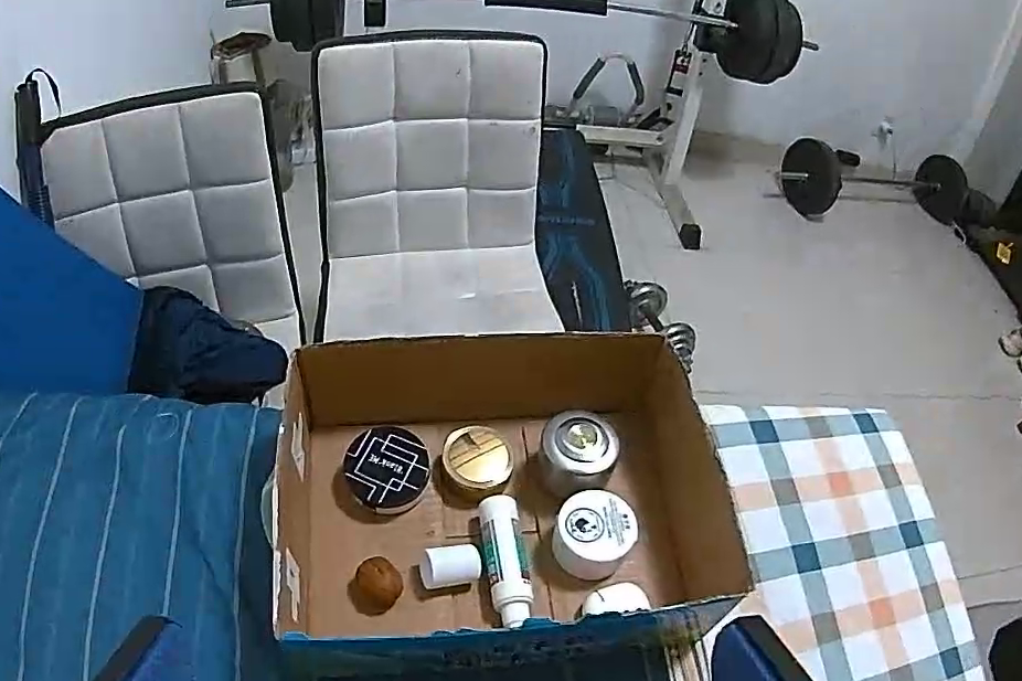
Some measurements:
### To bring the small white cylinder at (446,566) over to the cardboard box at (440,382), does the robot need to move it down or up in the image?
up

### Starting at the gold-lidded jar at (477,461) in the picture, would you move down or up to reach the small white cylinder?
down

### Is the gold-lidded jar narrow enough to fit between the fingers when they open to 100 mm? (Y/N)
Y

